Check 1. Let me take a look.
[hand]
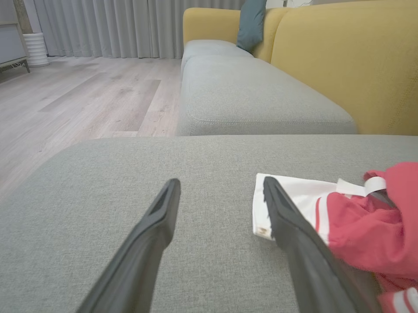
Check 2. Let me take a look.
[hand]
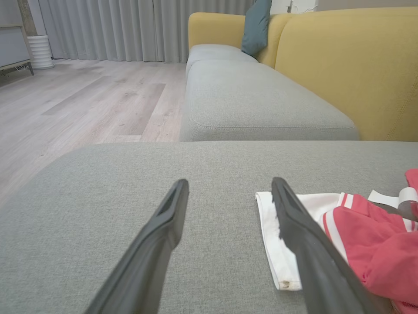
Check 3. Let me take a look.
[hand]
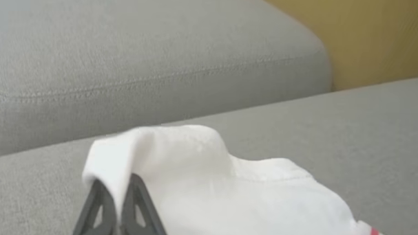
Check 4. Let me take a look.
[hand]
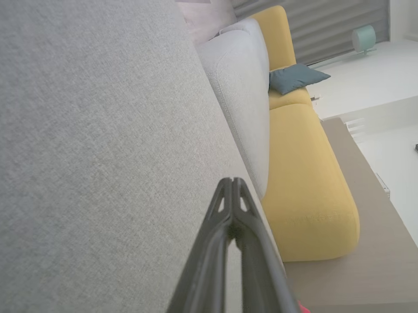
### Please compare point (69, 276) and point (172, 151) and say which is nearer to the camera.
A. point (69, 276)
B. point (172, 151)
A

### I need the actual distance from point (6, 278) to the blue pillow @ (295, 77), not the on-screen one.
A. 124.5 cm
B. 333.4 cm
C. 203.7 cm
C

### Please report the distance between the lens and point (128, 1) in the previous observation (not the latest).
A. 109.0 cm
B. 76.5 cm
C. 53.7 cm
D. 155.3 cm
C

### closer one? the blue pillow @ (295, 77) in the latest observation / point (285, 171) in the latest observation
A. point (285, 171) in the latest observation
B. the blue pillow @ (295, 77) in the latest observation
A

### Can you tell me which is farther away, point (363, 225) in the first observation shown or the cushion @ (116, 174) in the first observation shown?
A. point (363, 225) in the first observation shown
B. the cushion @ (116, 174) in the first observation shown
B

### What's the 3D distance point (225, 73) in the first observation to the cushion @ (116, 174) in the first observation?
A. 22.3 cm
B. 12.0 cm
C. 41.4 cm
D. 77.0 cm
D

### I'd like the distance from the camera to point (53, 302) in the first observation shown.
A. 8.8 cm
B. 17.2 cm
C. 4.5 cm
B

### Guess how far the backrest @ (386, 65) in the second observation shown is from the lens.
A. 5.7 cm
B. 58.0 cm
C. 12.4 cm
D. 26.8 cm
B

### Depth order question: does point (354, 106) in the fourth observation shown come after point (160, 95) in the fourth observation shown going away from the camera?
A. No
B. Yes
B

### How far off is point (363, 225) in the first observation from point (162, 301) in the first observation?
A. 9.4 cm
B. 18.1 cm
B

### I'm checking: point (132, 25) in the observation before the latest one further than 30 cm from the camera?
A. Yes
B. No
A

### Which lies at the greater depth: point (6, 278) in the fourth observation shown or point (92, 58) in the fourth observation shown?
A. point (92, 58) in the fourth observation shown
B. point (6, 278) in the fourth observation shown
A

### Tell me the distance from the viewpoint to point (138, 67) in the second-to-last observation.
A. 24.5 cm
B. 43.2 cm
B

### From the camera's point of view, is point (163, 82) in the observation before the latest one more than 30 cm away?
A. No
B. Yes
B

